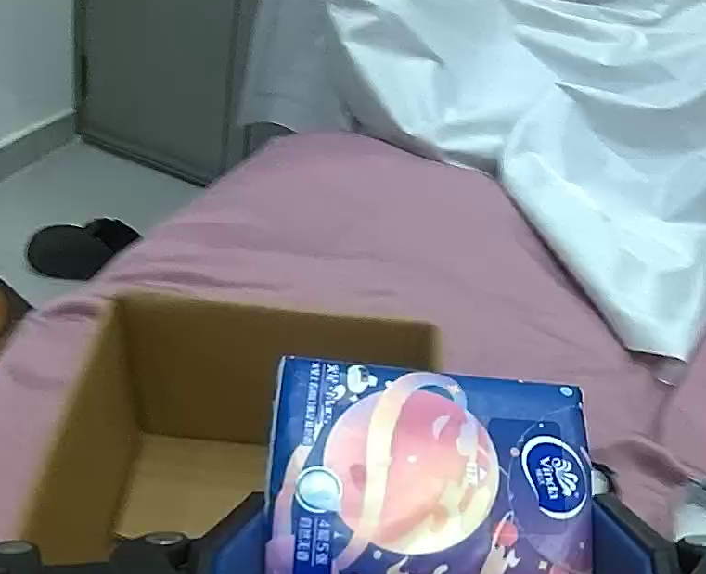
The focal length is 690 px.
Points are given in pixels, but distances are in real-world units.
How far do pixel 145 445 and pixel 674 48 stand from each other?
0.659m

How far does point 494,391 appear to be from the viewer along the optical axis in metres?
0.146

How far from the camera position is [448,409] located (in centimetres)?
14.3

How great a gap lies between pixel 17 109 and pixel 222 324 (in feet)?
4.354

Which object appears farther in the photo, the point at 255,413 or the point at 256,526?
the point at 255,413

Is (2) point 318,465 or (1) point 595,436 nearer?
(2) point 318,465

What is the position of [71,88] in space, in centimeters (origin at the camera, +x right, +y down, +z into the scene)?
(-67.0, -47.3, 149.7)

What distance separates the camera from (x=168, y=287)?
0.449 meters

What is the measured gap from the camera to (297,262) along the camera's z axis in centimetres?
48.2

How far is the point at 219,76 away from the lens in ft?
4.276

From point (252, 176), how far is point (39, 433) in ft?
1.000

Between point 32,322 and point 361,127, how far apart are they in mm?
398

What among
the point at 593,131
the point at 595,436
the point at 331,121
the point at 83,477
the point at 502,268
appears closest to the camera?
the point at 83,477

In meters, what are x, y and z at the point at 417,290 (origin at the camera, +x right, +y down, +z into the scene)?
(0.044, 0.002, 0.473)

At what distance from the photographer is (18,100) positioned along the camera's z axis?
53.47 inches

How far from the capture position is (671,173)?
2.120 feet

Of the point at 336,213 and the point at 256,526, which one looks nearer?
the point at 256,526

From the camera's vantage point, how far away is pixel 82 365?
268mm

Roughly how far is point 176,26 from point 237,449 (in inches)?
45.89

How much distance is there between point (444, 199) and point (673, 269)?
197 millimetres

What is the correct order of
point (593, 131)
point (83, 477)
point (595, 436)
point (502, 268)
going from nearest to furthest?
point (83, 477), point (595, 436), point (502, 268), point (593, 131)

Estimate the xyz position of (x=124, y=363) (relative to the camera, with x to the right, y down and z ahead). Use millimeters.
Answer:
(-110, 35, 317)

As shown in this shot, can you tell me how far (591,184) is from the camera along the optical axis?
24.57 inches
